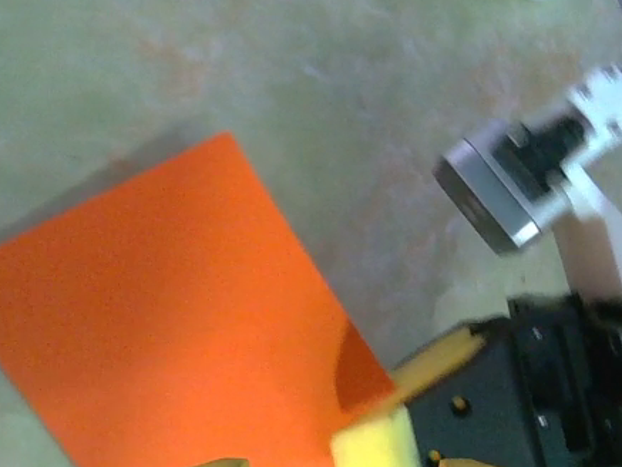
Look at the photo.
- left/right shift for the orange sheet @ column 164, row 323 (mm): left 59
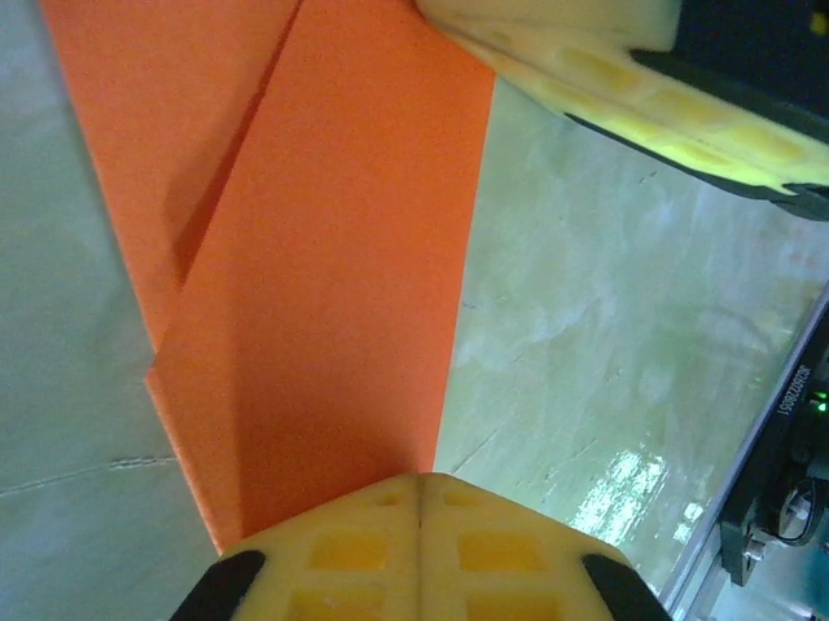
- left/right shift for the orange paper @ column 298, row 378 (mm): left 17
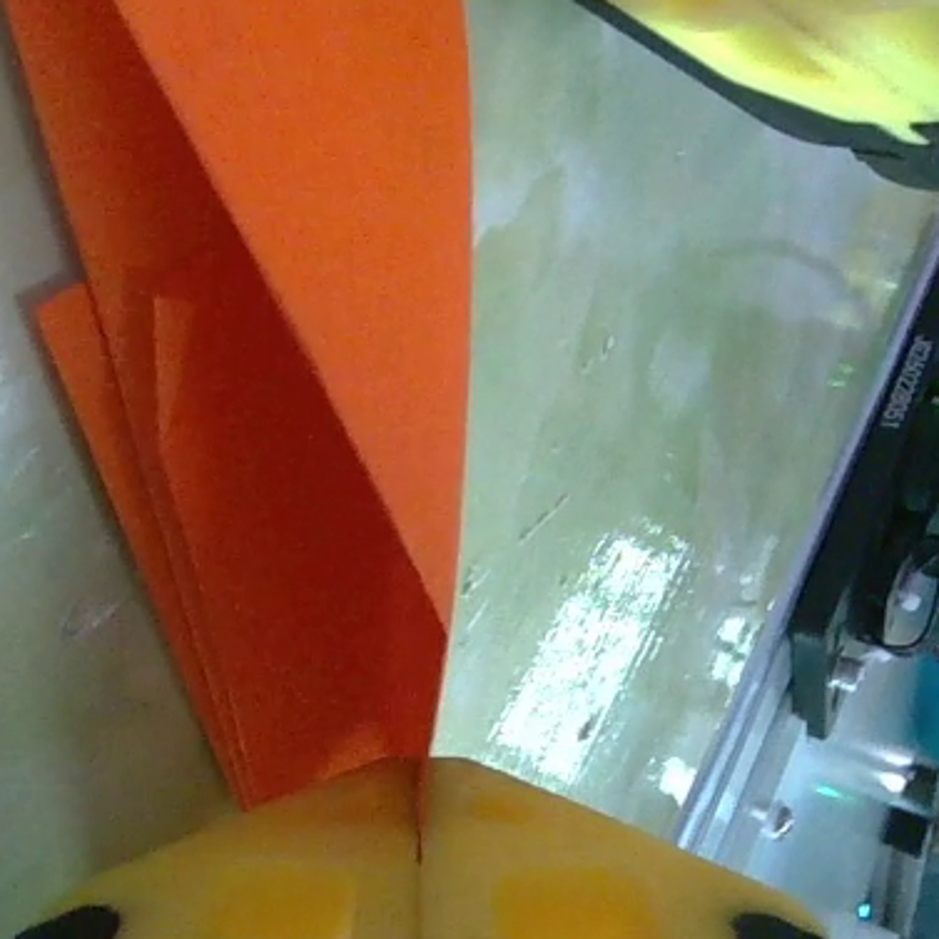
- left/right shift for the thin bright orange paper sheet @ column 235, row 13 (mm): left 12
